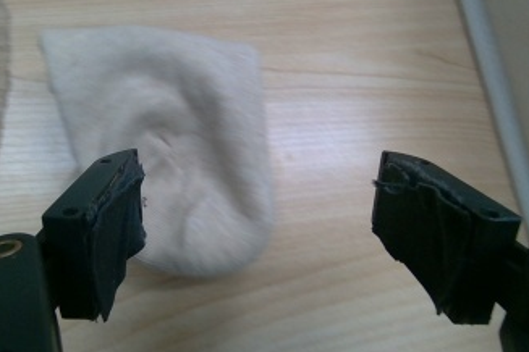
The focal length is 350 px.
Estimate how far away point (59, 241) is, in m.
0.067
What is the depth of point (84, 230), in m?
0.066
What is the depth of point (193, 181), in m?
0.153
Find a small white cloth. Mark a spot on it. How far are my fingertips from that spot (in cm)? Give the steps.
Where the fingertips would meet: at (253, 191), depth ≈ 11.4 cm
Small white cloth: at (162, 144), depth ≈ 15.4 cm
Forward = object depth - fingertip depth = 15.4 - 11.4 = 4.0 cm
Right of the fingertips ≈ -3.6 cm
Down from the fingertips ≈ -1.8 cm
Distance = sqrt(forward^2 + right^2 + down^2) = sqrt(4.0^2 + (-3.6)^2 + (-1.8)^2) = 5.7 cm
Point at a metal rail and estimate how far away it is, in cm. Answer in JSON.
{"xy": [494, 96], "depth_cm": 18.5}
